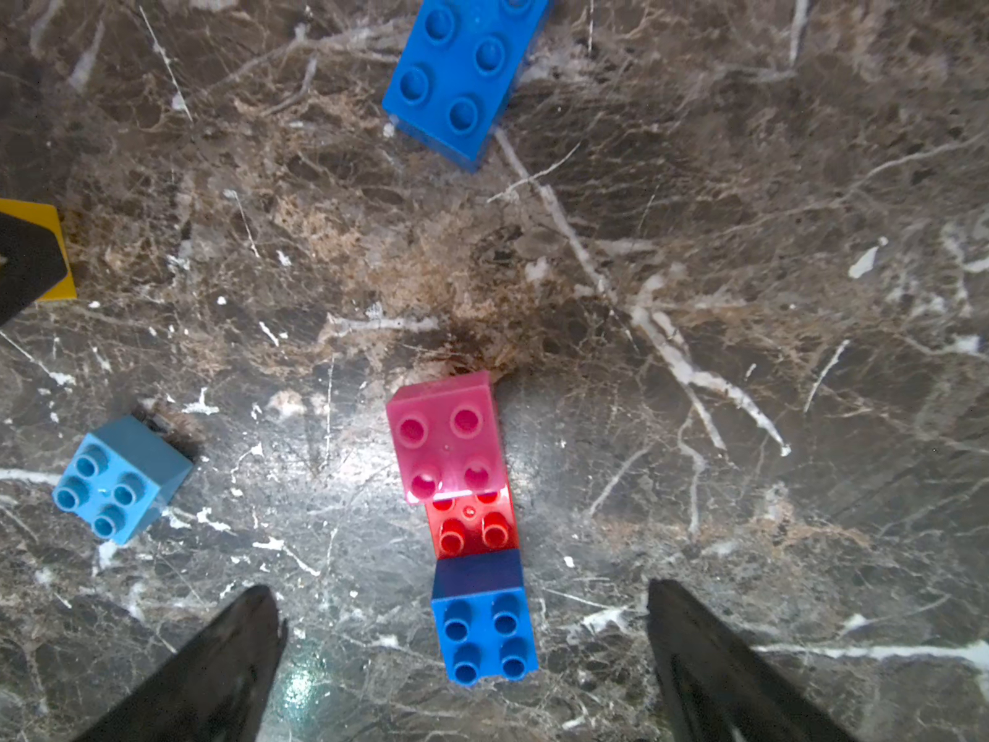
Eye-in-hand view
Q1. Would a gripper nudging the light blue small brick at pixel 118,479 straight to the image's vertical midline push it left or right?
A1. Right

Q2. From the viewpoint of someone looking back toward the camera, is the light blue small brick at pixel 118,479 left of the long blue brick at pixel 462,70?
A2. No

Q3. If a loop walks image rows from top to bottom, which of the light blue small brick at pixel 118,479 or the long blue brick at pixel 462,70 does it hit last?
A3. The light blue small brick

